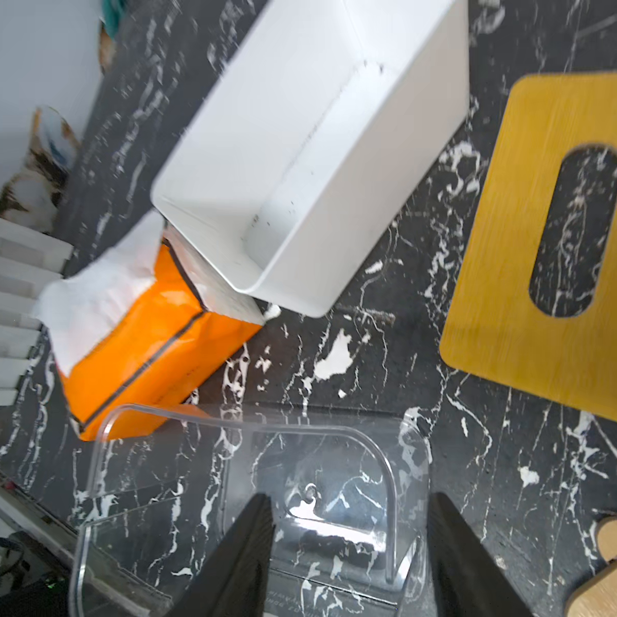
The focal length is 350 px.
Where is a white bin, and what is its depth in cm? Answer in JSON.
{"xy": [331, 112], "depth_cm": 32.7}
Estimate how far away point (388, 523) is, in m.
0.234
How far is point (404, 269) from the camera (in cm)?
26.7
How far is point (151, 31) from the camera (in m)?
0.468
